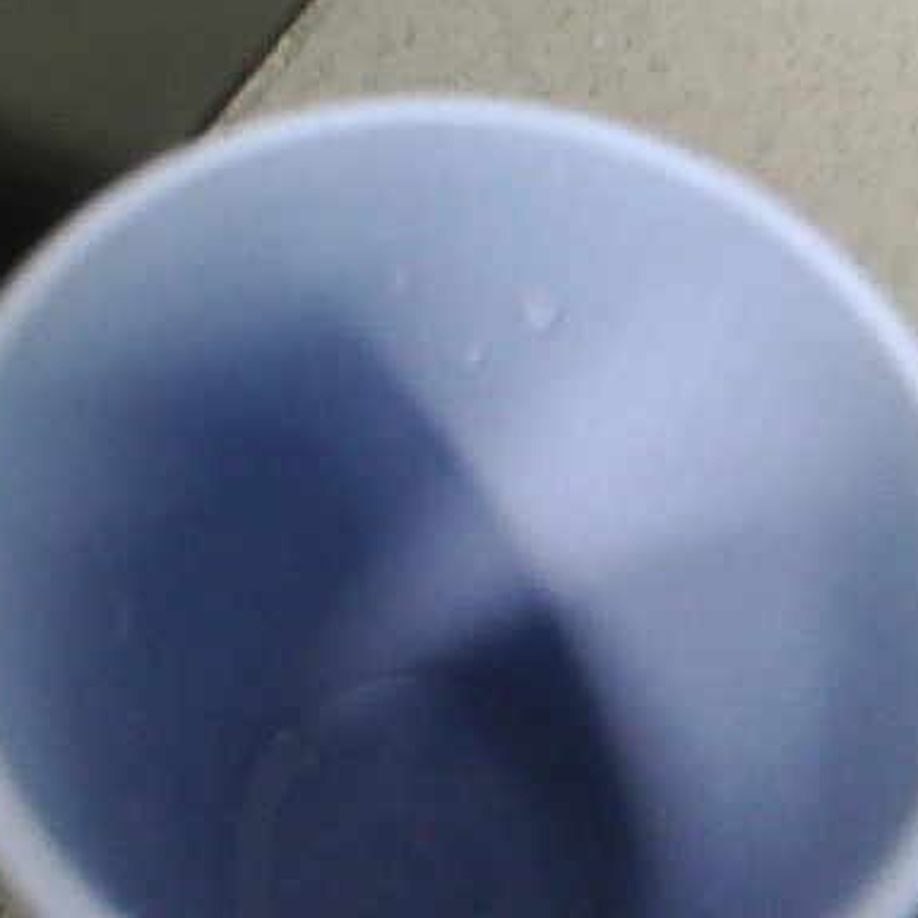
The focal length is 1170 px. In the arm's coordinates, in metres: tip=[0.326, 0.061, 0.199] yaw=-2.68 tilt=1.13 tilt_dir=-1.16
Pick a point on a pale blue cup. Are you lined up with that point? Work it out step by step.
Pale blue cup: pixel (452, 520)
Spot straight below the gripper: (381, 813)
Gap right in the image ≈ 0.006 m
Gap up in the image ≈ 0.018 m
Image right, in the arm's axes = (cos(yaw), sin(yaw)) = (cos(-2.68), sin(-2.68)) = (-0.895, -0.445)
Image up, in the arm's axes = (-sin(yaw), cos(yaw)) = (0.445, -0.895)
Move = gap right × image right + gap up × image up = 0.006 × (-0.895, -0.445) + 0.018 × (0.445, -0.895) = (0.003, -0.019) m
Goal = tip + move = (0.326, 0.061) + (0.003, -0.019) = (0.329, 0.042) m
Length of the move = √(0.003² + (-0.019)²) = 0.019 m
Lined up (within 0.02 m)? 0.019 < 0.02, so yes
